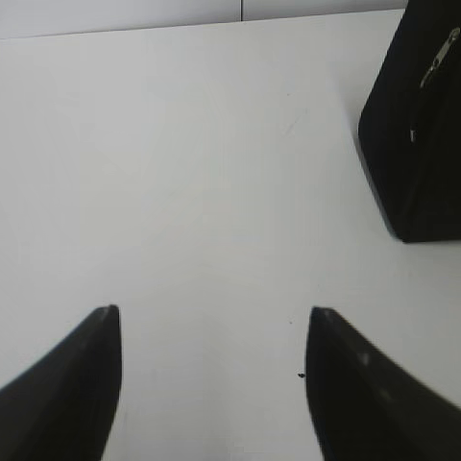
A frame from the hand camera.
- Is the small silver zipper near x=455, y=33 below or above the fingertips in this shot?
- above
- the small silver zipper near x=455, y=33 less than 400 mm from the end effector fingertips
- yes
